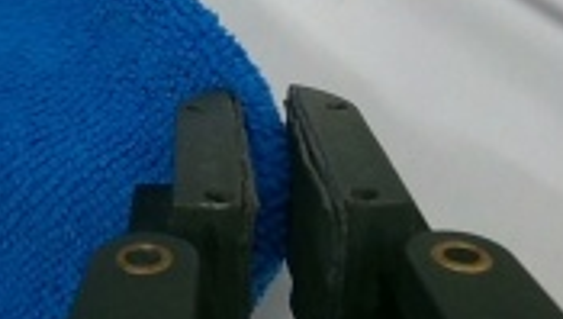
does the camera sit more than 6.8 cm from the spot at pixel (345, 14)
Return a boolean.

true

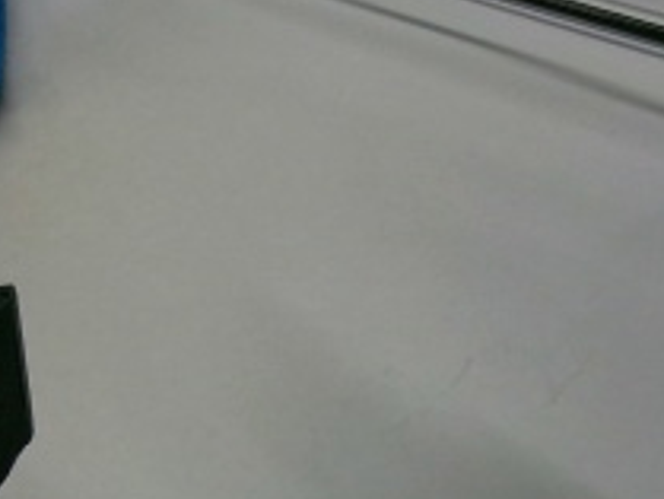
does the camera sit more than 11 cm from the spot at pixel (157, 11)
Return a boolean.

true

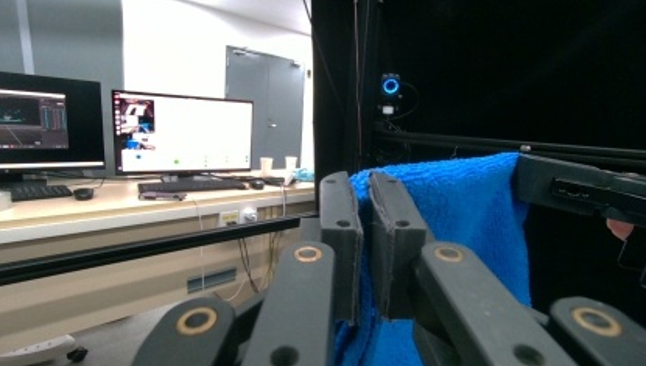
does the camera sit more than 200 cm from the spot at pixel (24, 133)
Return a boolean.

false

